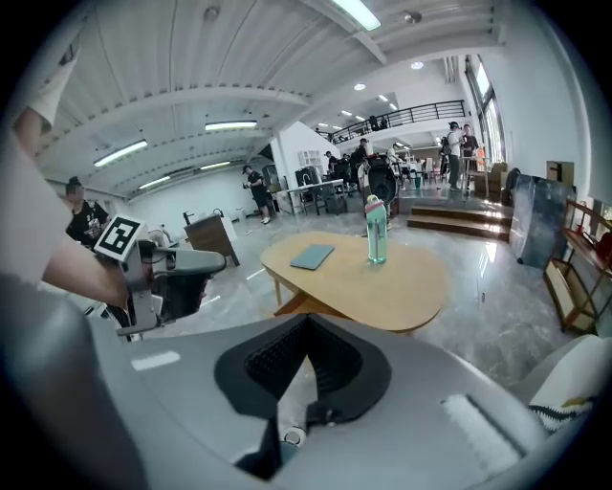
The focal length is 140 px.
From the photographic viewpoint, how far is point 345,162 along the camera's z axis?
348.1cm

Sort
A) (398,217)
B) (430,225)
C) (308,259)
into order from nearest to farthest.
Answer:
(308,259) → (430,225) → (398,217)

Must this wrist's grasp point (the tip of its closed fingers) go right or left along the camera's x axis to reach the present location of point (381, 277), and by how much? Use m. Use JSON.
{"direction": "right", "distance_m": 0.269}

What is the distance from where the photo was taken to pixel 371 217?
0.501 metres

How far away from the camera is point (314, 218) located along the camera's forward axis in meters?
3.282

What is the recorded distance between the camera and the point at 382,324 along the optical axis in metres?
0.311

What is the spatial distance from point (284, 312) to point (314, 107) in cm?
391.4

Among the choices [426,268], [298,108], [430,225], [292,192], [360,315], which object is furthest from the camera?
[292,192]

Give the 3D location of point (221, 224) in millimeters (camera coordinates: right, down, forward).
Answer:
(-1076, -214, 1623)

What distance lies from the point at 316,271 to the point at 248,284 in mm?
1067

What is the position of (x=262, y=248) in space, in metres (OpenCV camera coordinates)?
(-0.735, 0.107, 2.255)

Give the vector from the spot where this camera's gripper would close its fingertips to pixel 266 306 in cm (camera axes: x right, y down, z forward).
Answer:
(-32.4, 46.2, 95.3)

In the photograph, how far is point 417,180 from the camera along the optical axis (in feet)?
10.026

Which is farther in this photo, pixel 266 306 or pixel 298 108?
pixel 298 108

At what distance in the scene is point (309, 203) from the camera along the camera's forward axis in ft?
13.790

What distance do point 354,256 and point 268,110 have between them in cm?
395.5

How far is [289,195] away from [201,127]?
2.973m

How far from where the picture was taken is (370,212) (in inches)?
19.59

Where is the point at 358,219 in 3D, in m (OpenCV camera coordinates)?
(0.924, -0.408, 2.565)

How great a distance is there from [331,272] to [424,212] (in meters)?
2.083

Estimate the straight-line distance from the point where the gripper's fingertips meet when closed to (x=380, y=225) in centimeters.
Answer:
49.0

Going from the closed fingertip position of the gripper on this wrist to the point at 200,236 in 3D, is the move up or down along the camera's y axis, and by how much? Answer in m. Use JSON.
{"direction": "up", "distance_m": 0.110}

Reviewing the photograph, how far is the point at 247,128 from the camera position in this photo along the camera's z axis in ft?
10.821

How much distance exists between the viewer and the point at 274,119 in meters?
3.160

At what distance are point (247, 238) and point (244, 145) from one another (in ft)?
12.567

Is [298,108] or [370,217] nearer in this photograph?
[370,217]

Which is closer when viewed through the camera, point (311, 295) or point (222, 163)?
point (311, 295)
